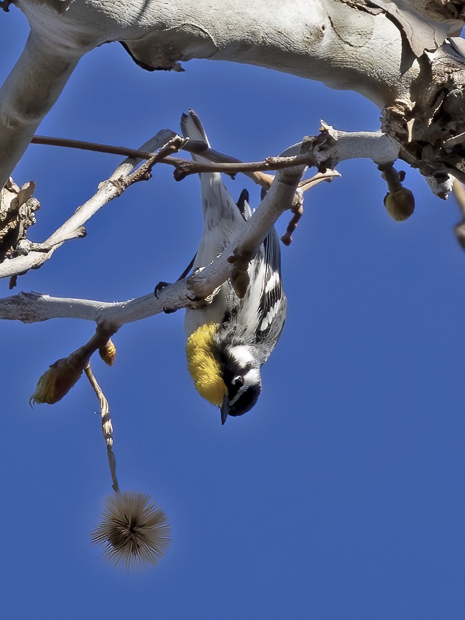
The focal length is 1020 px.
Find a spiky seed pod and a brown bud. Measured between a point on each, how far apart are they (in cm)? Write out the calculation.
Spiky seed pod: at (132, 530), depth ≈ 35.3 cm
Brown bud: at (56, 382), depth ≈ 34.3 cm
Gap across the image ≈ 5.8 cm
Depth gap = 35.3 − 34.3 = 1.0 cm
Total distance = √(gap across the image² + depth gap²) = √(5.8² + 1.0²) = 5.9 cm
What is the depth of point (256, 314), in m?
0.51
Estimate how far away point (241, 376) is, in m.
0.49
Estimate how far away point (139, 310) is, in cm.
34.2
